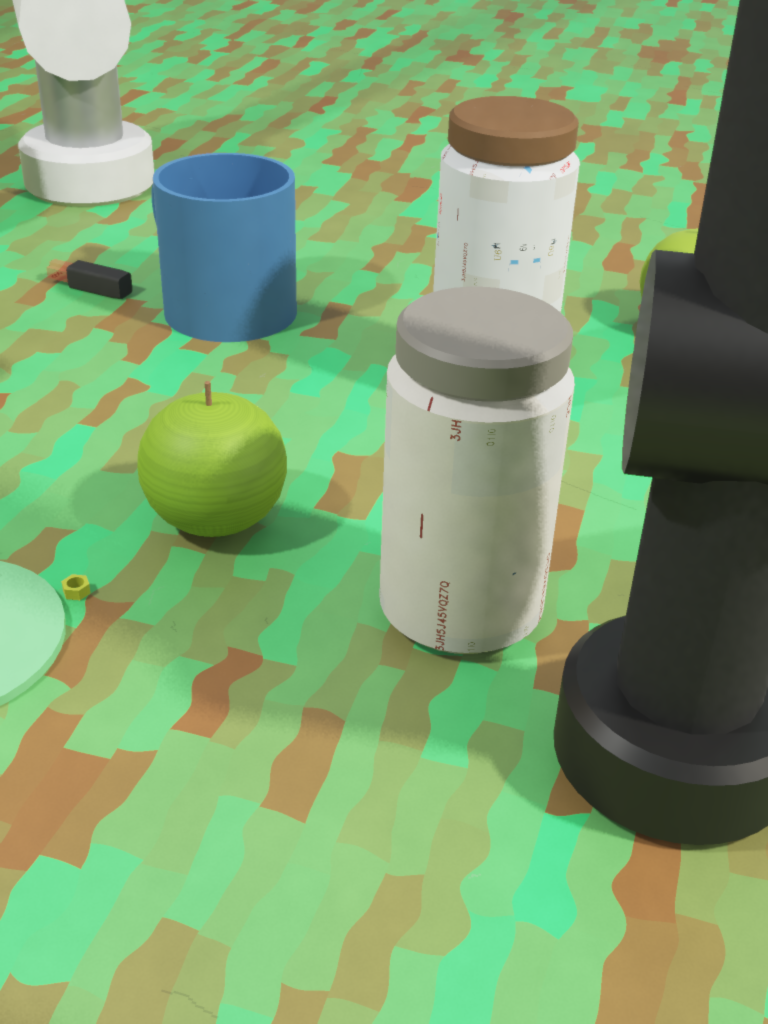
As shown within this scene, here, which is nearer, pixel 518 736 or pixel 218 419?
pixel 518 736

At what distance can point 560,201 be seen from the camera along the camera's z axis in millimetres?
529

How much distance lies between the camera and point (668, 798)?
35.9 cm

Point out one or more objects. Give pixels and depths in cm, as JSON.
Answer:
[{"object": "plug", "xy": [92, 278], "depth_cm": 68.2}, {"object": "jar", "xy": [473, 466], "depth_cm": 38.9}]

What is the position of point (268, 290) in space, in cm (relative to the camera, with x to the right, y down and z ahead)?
(-6.2, -11.9, 63.7)

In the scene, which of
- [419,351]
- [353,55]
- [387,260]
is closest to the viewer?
[419,351]

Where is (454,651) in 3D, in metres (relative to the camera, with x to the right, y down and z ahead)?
(0.026, 0.051, 0.435)

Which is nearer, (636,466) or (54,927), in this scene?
(636,466)

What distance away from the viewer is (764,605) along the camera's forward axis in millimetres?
337

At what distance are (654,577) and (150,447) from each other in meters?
0.218

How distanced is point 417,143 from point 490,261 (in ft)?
1.417

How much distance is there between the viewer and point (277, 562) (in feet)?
1.595

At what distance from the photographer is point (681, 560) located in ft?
1.097

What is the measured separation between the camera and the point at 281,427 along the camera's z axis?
22.58 inches

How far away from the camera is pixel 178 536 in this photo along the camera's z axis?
49.9 centimetres

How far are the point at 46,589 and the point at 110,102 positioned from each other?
449 millimetres

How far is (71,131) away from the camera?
2.582ft

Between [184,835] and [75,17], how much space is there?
0.564 m
